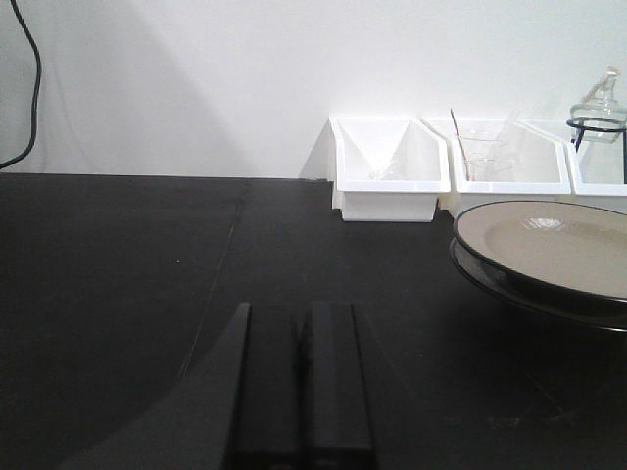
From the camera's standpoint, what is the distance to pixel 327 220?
2.264ft

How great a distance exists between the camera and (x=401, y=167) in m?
0.827

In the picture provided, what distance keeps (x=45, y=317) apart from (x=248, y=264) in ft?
0.693

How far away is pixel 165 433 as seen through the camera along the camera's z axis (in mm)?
69

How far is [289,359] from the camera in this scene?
93 millimetres

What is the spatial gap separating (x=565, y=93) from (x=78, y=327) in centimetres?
81.8

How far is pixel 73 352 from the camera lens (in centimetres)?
41.4

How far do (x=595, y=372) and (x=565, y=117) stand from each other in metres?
0.579

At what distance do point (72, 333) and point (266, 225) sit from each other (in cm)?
29.6

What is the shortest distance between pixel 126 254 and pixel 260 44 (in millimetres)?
417

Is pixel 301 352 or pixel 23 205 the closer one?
pixel 301 352

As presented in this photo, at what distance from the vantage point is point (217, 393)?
0.080m

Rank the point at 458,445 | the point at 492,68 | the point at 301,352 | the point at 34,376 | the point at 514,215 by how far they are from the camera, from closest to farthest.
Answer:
1. the point at 301,352
2. the point at 458,445
3. the point at 34,376
4. the point at 514,215
5. the point at 492,68

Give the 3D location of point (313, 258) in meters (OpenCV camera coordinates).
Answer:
(0.012, 0.054, 0.582)

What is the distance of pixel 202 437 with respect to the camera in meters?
0.068

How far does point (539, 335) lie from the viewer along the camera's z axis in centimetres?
44.8

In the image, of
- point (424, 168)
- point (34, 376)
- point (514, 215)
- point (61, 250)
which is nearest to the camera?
point (34, 376)

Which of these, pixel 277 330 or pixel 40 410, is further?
pixel 40 410

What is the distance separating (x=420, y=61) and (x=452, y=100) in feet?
0.288

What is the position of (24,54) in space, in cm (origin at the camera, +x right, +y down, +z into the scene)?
(-45.5, -26.1, 79.9)

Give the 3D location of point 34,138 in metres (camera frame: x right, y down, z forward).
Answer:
(-0.462, -0.130, 0.841)

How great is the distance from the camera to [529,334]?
449mm

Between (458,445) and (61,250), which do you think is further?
(61,250)
